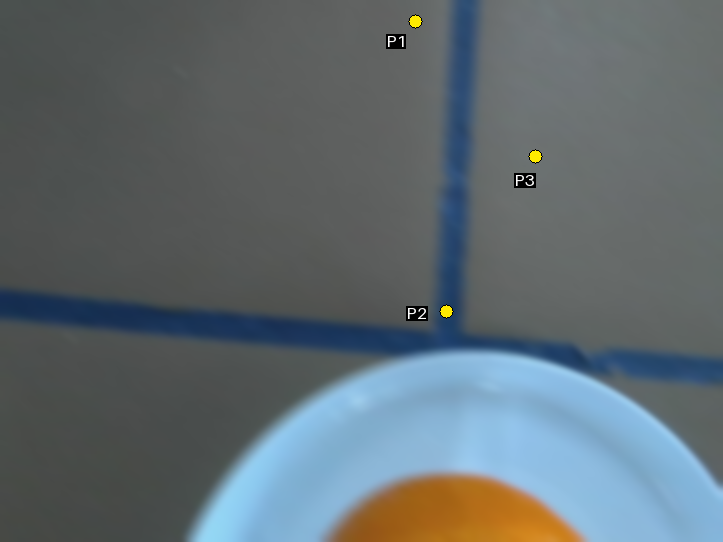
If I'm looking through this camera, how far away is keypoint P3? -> 22.6 centimeters
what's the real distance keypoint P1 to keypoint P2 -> 10.5 centimeters
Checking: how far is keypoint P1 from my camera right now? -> 23.1 centimeters
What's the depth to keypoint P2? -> 22.2 centimeters
